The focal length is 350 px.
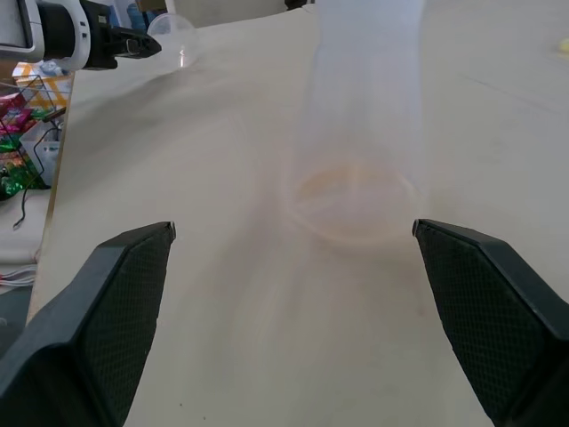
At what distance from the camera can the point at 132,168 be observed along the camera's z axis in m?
0.302

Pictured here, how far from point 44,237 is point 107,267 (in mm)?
219

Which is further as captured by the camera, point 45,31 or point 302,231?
point 45,31

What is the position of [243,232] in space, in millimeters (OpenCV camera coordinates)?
(-22, 13, 223)

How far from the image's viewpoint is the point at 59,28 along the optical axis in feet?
1.104

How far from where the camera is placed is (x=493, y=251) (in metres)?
0.073

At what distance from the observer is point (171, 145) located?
325mm

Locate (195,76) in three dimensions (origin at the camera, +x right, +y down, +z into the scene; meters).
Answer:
(-0.110, -0.177, 0.461)

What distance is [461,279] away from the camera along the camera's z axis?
0.077 metres

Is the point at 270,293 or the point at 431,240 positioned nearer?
the point at 431,240

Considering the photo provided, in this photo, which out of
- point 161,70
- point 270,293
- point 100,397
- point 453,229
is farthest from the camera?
point 161,70

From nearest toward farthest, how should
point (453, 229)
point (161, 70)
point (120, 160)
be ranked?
point (453, 229)
point (120, 160)
point (161, 70)

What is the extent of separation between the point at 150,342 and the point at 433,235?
0.076m

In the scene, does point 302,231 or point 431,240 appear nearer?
point 431,240

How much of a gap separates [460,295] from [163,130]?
1.087 ft

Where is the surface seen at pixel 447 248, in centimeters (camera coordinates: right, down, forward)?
(4.1, 0.9, 8.5)

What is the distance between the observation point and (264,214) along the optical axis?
0.234 meters

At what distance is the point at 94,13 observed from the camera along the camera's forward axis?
0.362 metres

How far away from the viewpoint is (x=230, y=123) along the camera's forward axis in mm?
348

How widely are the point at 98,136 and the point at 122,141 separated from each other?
33 mm

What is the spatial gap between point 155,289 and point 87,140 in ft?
1.056

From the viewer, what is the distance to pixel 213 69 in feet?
1.563

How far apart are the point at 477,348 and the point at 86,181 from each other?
0.303 metres
